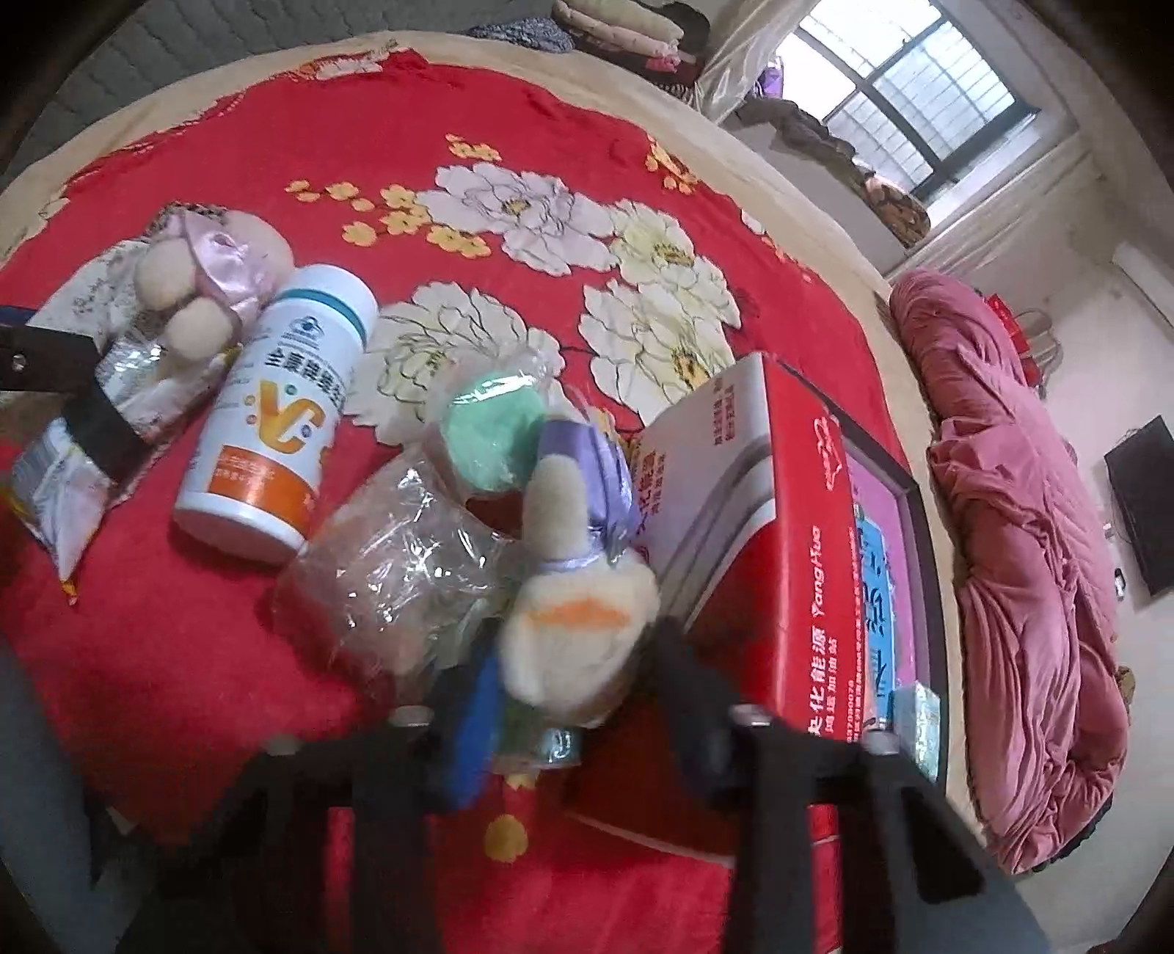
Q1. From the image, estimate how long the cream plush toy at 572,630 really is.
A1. It's about 8.2 centimeters long.

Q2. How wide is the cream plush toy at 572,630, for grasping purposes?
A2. roughly 3.3 centimeters

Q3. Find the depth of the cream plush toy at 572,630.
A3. Depth: 10.9 centimeters.

